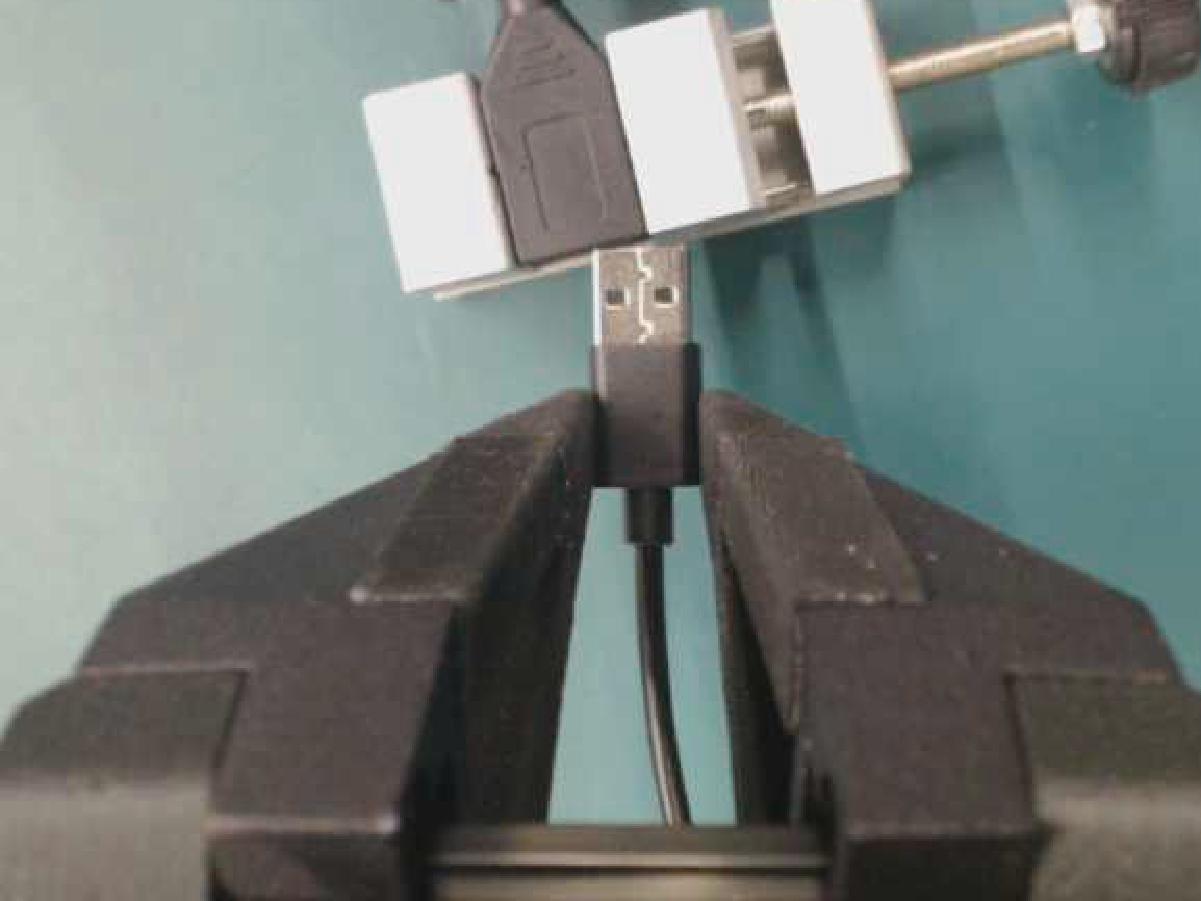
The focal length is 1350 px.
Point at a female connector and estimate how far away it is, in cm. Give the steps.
Position in the image: (558, 150)
Edge pixels: (479, 94), (607, 64)
Apparent span = sqrt((607 - 479)^2 + (94 - 64)^2) = 131 px
Real span: about 1.5 cm
Distance from the camera = focal length * real span / apparent span = 1350 * 1.5 / 131 = 15.5 cm
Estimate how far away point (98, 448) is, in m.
0.189
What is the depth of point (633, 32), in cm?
15.4
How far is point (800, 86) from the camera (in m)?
0.155
